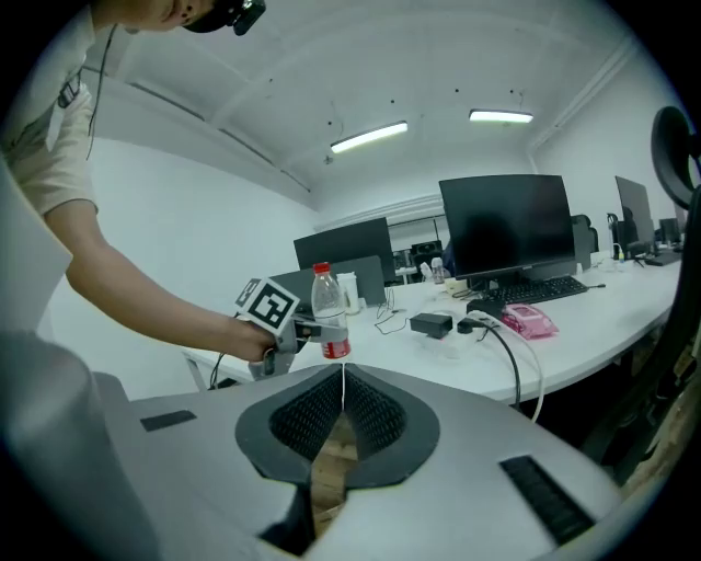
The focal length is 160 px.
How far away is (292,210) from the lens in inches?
115.11

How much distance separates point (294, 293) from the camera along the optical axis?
958 millimetres

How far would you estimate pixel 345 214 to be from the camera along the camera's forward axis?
3.520 metres

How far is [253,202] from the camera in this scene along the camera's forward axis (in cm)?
207.7

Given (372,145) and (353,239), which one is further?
(372,145)

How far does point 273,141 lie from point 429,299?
11.119 feet

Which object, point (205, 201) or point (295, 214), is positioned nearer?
point (205, 201)

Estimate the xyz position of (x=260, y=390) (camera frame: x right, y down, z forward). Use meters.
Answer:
(-0.042, 0.052, 0.065)

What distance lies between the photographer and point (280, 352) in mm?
234

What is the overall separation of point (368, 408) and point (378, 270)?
28.82 inches

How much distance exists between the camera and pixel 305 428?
63mm

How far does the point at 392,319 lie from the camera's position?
0.590m

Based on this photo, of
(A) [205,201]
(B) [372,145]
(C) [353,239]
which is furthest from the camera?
(B) [372,145]

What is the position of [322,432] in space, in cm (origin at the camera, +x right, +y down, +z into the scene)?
(-1.4, 8.3, 7.1)

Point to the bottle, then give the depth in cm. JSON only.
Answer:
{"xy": [330, 319], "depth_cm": 30.9}

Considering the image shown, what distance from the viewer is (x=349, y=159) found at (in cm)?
304.6

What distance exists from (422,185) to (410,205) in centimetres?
47.9

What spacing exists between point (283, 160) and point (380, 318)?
137.12 inches
